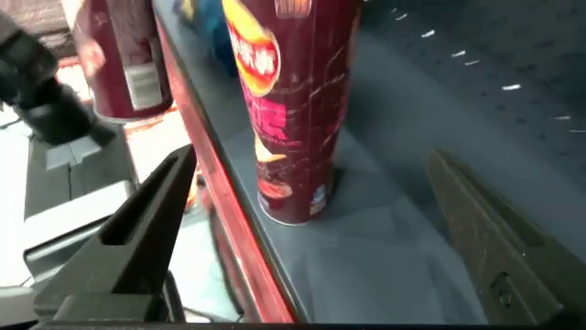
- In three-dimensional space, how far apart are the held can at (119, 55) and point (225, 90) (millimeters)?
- 169 mm
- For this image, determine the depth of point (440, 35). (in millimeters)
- 341 mm
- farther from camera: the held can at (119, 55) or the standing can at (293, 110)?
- The held can
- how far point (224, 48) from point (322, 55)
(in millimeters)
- 286 mm
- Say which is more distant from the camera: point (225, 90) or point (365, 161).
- Point (225, 90)
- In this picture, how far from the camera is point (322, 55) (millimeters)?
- 140 mm
